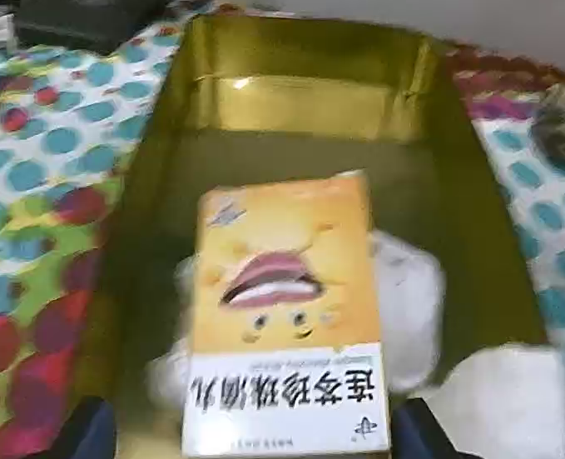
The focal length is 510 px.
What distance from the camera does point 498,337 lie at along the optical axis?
0.635 ft

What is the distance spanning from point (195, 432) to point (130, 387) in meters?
0.086

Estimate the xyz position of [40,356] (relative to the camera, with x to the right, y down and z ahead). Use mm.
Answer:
(-103, 53, 195)

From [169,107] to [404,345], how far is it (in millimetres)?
171

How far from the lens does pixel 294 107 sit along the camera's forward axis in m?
0.318

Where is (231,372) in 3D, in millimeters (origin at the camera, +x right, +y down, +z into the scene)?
(-12, 34, 117)

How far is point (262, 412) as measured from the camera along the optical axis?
11.0 centimetres

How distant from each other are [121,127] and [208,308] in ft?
0.687

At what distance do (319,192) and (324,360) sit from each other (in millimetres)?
50

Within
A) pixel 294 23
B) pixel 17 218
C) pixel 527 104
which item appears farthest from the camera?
pixel 527 104

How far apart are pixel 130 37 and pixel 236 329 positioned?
32.4cm

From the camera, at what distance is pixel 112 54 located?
35.5cm

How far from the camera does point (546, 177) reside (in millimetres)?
302

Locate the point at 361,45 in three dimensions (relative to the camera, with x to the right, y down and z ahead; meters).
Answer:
(0.052, -0.119, 0.315)

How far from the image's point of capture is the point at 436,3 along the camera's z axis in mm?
407

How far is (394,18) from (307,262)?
0.365 metres

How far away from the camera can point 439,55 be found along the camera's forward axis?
0.285 meters

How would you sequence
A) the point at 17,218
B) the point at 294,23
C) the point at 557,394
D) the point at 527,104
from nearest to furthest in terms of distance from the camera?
the point at 557,394, the point at 17,218, the point at 294,23, the point at 527,104

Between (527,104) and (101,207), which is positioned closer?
(101,207)

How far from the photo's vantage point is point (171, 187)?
0.261 meters

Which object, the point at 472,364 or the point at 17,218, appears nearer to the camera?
the point at 472,364

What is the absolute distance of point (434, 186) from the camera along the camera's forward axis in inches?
10.99

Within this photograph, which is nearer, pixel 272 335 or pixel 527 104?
pixel 272 335
